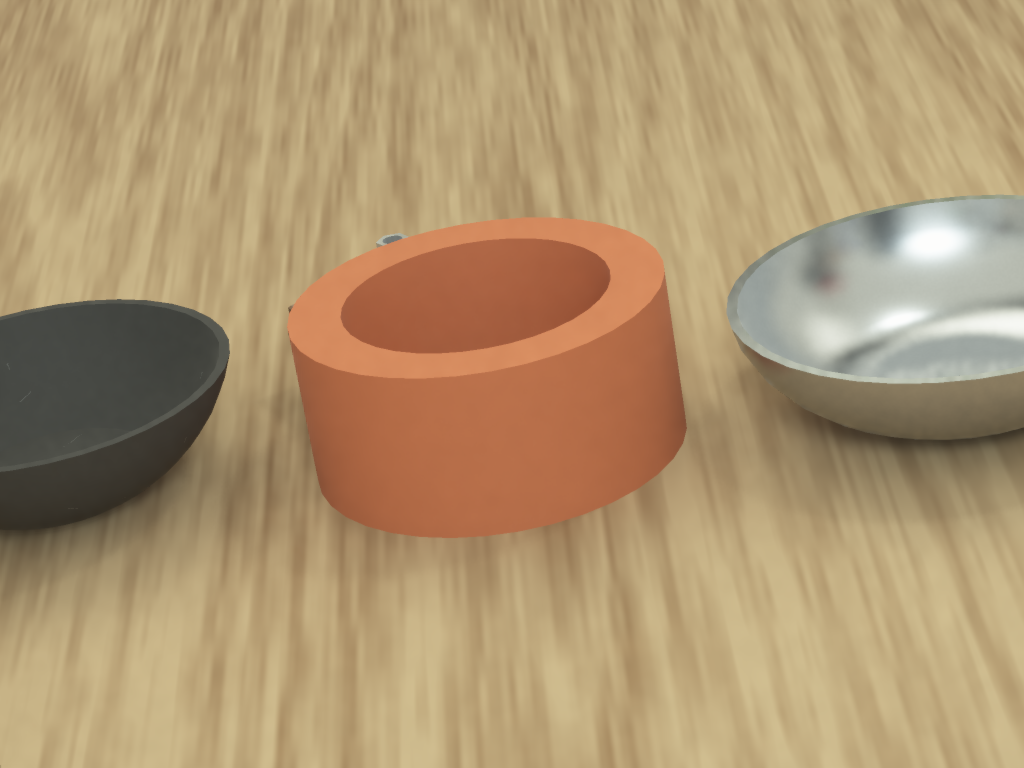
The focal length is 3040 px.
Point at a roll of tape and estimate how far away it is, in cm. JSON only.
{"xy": [497, 405], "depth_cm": 80.0}
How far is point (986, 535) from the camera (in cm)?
77.5
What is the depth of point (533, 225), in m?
0.883
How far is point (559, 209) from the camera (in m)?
1.021
